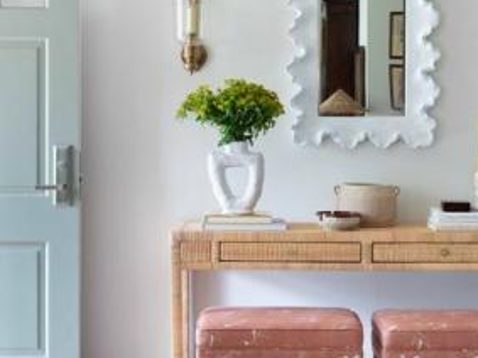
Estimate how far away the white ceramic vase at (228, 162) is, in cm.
410.5
